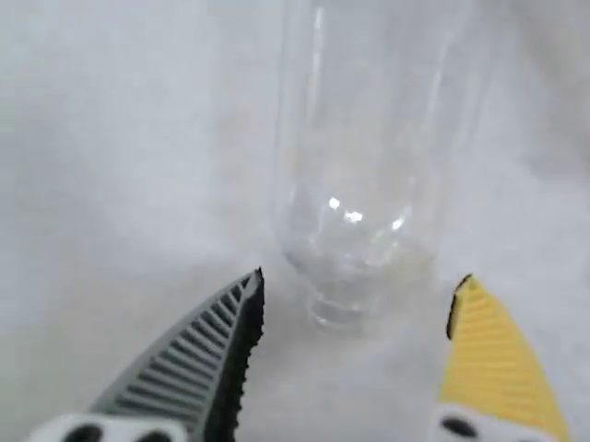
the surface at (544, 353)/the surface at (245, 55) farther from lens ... the surface at (544, 353)
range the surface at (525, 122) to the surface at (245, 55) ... 76 mm
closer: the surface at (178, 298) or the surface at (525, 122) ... the surface at (525, 122)
